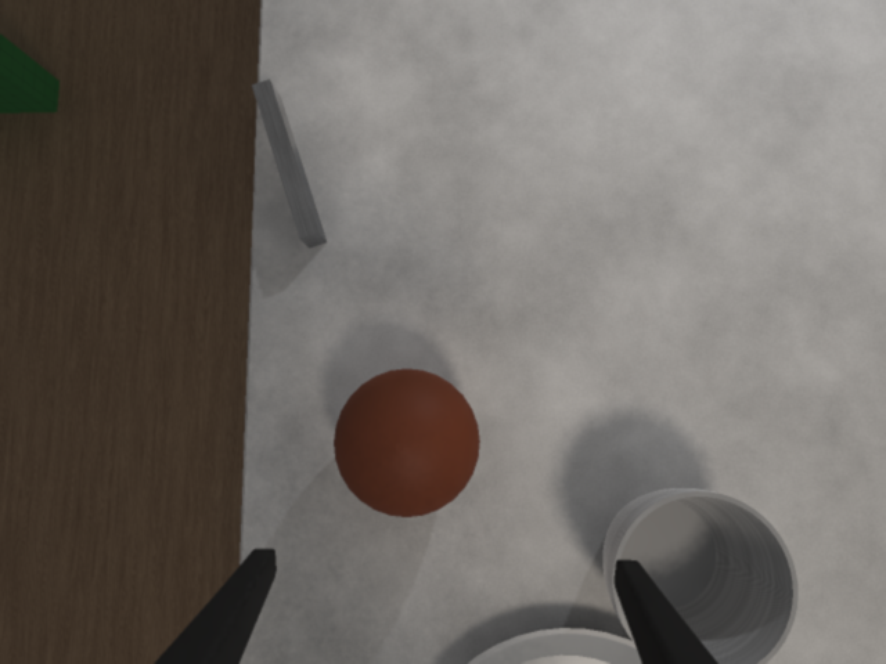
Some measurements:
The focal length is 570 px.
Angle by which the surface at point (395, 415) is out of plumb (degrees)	67
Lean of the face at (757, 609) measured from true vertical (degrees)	8
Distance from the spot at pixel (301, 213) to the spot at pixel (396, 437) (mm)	132
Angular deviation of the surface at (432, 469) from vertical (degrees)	61
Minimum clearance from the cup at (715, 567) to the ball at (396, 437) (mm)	66
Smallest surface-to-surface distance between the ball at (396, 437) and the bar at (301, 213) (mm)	82
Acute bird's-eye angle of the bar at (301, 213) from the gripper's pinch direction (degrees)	70
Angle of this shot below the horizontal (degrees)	83
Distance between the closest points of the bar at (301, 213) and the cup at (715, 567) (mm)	199
